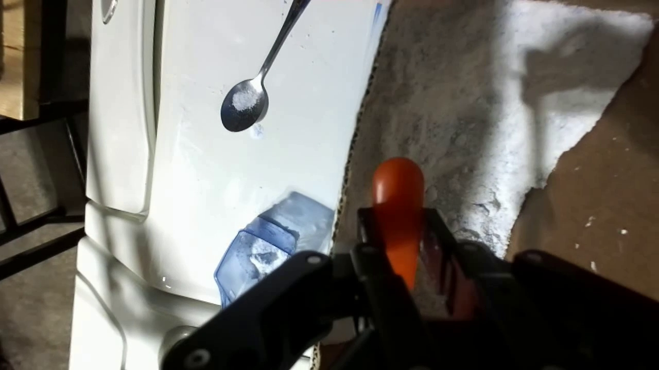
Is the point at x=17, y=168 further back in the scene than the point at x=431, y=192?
yes

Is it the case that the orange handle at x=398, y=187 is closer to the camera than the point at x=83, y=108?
yes

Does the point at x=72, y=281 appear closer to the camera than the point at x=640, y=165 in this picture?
no

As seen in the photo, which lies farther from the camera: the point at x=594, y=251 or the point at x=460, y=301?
point at x=594, y=251

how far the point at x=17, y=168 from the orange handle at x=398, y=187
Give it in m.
1.706

